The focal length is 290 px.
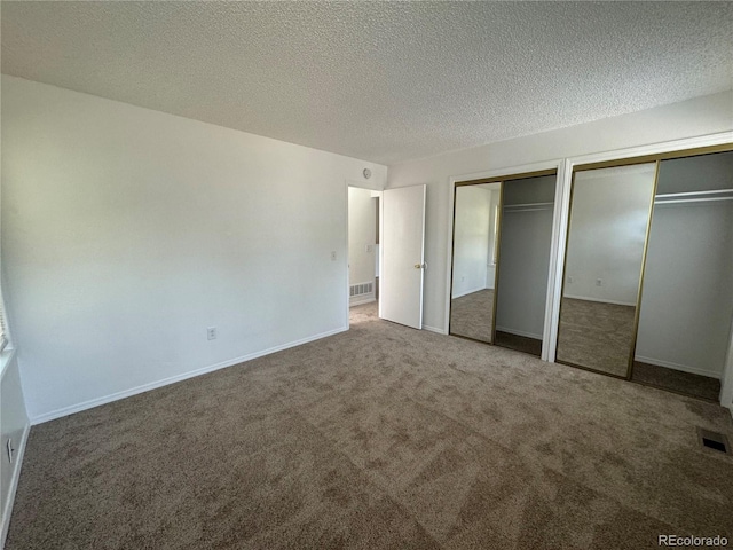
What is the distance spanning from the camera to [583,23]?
4.75 feet

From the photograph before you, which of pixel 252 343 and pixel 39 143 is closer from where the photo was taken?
pixel 39 143

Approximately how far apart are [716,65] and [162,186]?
410 centimetres

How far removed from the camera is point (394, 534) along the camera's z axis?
1.33 metres

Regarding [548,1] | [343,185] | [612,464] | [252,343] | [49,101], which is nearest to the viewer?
[548,1]

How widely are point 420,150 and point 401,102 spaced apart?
1.42m

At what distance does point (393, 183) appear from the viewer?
4.34m

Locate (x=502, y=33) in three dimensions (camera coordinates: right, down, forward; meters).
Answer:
(0.72, -1.28, 1.51)

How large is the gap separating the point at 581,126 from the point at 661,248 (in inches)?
55.0

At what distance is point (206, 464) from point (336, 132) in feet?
9.71

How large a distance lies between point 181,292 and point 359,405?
1.94m

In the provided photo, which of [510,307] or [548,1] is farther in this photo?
[510,307]

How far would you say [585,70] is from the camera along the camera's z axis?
1844 mm

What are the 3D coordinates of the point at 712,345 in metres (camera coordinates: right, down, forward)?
(3.15, 0.64, 2.59)

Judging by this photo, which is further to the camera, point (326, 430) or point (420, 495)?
point (326, 430)

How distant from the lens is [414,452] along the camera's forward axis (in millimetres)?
1834

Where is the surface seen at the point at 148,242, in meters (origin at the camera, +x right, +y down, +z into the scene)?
(-1.89, -0.28, 2.47)

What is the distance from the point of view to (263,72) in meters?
1.87

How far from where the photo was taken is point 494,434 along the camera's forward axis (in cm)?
198

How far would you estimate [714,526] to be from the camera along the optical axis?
53.4 inches

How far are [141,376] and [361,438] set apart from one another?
206 cm

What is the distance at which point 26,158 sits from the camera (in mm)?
1978

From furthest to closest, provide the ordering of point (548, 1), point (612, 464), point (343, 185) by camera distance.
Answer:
1. point (343, 185)
2. point (612, 464)
3. point (548, 1)
